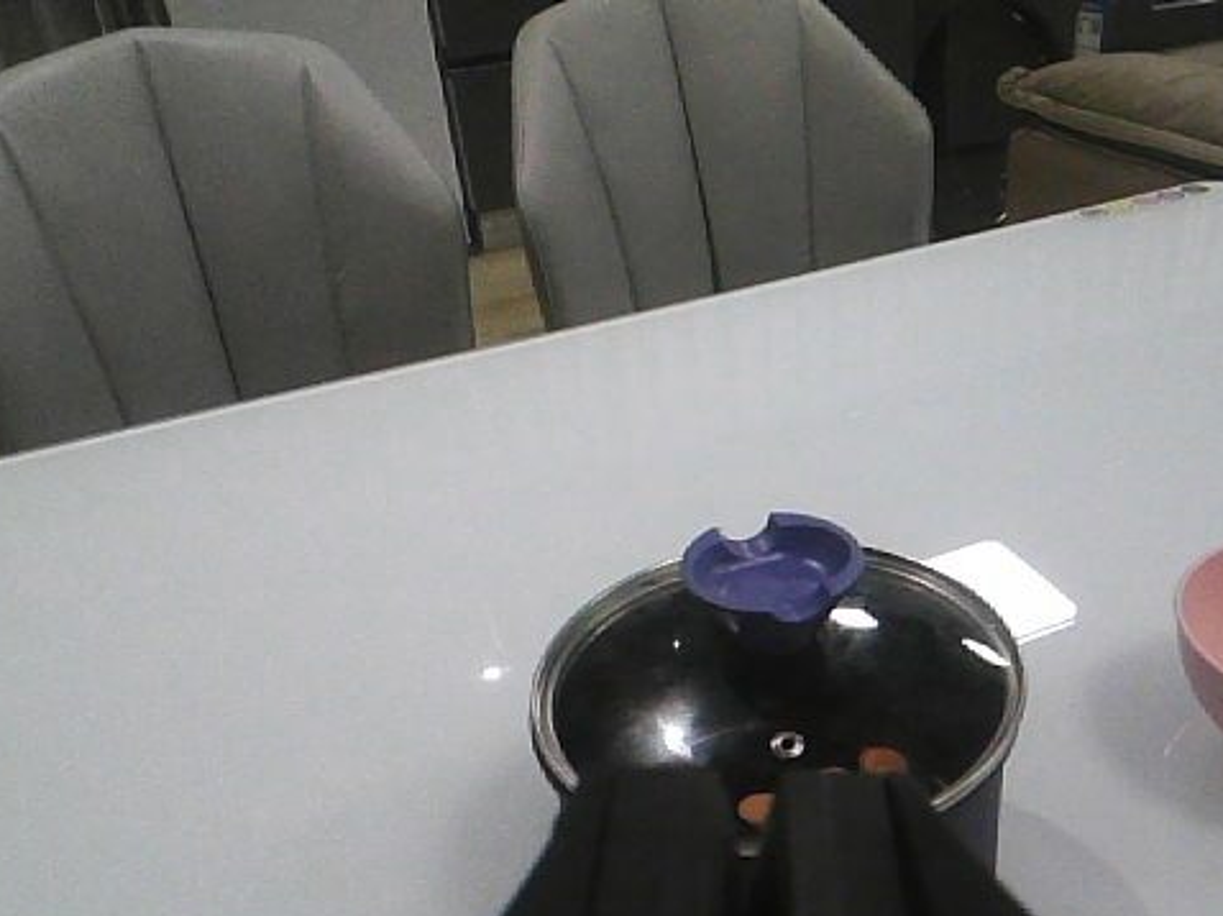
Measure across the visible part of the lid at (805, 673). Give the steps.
Physical size ≈ 17.0 cm
Edges: (542, 661), (1022, 684)
Size in the image = sqrt((1022 - 542)^2 + (684 - 661)^2) = 481 px
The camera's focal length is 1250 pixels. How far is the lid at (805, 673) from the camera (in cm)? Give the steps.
Distance from the camera = focal length * physical size / size in the image = 1250 * 17.0 / 481 = 44.2 cm
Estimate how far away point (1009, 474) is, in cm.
72.0
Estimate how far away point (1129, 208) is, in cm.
108.9
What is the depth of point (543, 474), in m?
0.758
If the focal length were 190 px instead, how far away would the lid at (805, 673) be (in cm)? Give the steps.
Distance from the camera = focal length * physical size / size in the image = 190 * 17.0 / 481 = 6.7 cm
